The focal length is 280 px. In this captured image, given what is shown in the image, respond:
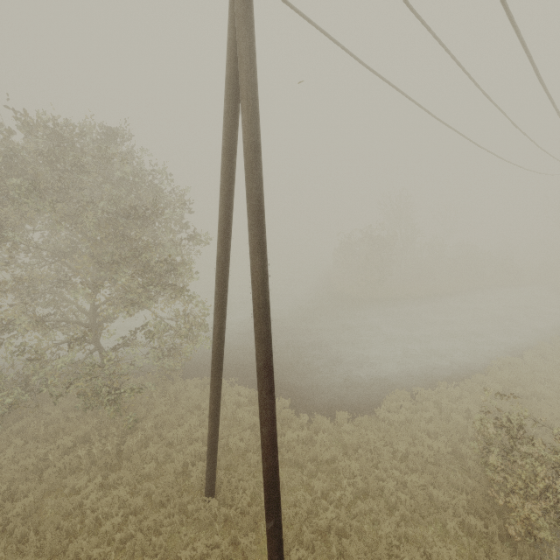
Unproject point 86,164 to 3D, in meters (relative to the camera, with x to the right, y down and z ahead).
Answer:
(-6.35, -3.80, 9.18)

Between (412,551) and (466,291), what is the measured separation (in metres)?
28.8

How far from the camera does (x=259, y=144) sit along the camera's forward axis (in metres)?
3.49

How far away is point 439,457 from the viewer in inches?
369

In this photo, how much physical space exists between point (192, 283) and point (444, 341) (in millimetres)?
27303

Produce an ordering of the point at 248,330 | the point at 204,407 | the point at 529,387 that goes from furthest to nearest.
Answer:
1. the point at 248,330
2. the point at 529,387
3. the point at 204,407

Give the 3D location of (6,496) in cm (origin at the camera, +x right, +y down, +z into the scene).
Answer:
(-790, 625, 809)

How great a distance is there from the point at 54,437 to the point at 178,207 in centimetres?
936

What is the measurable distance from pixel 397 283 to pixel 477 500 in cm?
2575

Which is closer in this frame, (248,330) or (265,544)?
(265,544)

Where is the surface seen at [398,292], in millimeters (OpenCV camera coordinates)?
(12048, 1289, 28453)

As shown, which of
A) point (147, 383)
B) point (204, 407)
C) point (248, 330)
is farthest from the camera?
point (248, 330)

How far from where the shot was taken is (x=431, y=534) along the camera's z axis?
7.30 metres

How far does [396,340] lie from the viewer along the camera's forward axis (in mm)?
18625

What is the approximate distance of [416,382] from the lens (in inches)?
546

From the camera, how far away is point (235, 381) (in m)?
14.0

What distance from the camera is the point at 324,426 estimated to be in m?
10.4

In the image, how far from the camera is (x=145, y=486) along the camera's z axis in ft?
27.5

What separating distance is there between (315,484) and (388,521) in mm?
2089

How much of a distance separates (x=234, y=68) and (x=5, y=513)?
11.9 metres

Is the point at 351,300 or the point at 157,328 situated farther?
the point at 351,300

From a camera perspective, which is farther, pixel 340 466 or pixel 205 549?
pixel 340 466

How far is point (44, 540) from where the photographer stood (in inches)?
269
